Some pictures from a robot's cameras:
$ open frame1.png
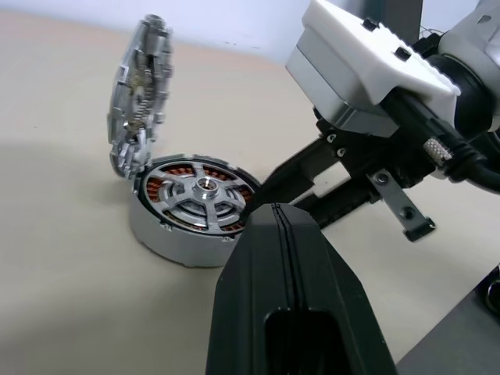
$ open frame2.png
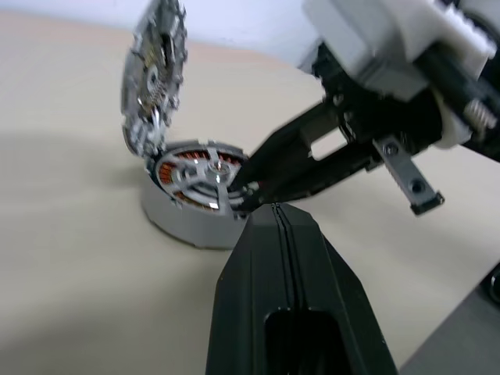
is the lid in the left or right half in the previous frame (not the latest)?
left

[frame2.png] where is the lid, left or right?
left

